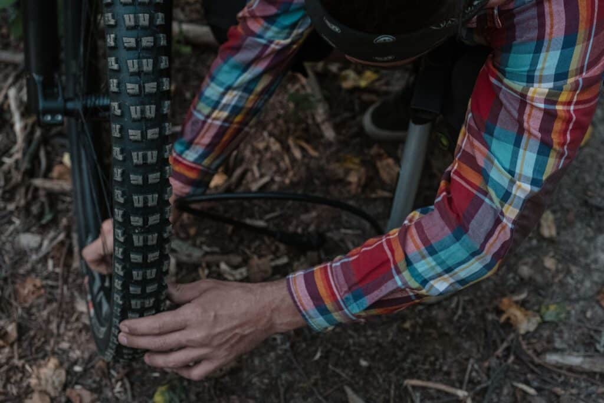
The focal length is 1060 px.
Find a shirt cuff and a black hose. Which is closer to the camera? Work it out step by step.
Shirt cuff: pixel (318, 298), depth ≈ 116.4 cm
Black hose: pixel (275, 196), depth ≈ 143.9 cm
Compare the depths: 116.4 < 143.9
Closer: shirt cuff
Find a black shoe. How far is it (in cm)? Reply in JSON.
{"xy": [389, 117], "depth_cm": 163.4}
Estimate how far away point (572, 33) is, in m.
1.046
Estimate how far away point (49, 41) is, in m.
1.364
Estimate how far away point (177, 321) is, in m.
1.158
